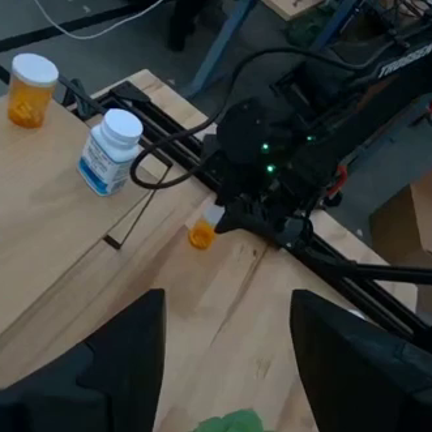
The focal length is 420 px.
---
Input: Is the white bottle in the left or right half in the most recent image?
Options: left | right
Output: left
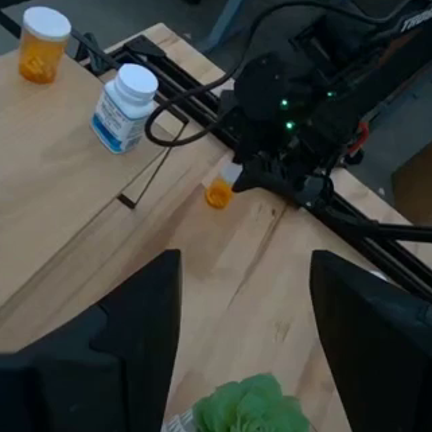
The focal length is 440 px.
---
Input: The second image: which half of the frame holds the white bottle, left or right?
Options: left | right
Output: left
